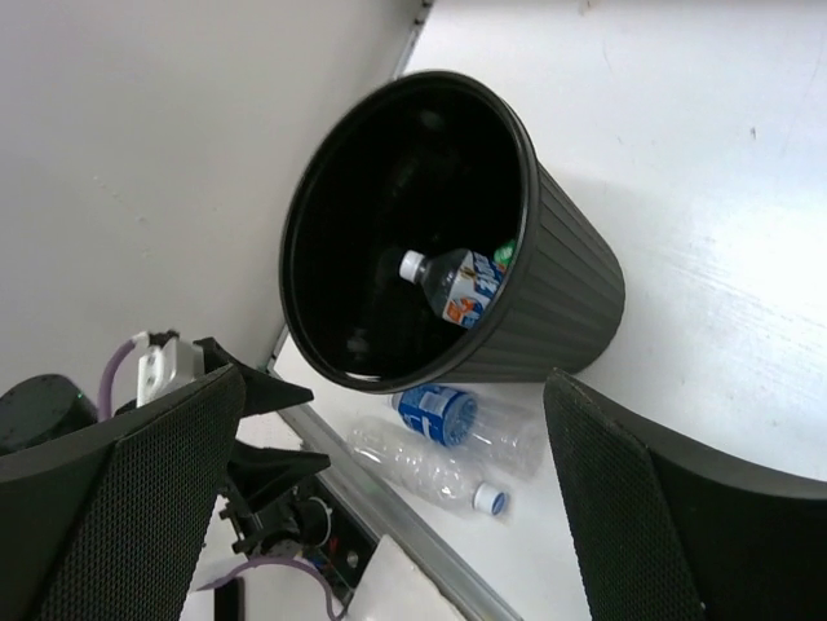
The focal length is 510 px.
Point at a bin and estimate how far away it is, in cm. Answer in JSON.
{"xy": [564, 285], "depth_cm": 36.5}
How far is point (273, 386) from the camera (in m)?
0.49
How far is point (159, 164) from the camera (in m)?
0.68
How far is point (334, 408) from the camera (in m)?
0.76
